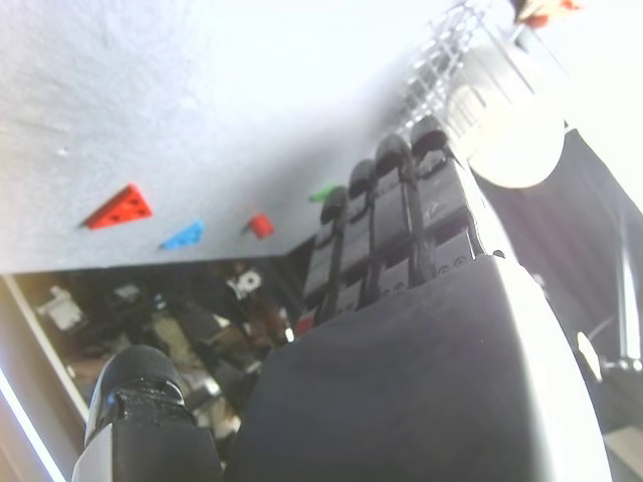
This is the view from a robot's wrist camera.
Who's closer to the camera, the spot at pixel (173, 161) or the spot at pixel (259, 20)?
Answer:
The spot at pixel (259, 20)
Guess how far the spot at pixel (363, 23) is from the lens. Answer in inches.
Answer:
About 10.3 in
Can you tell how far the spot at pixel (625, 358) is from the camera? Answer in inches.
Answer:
About 20.7 in
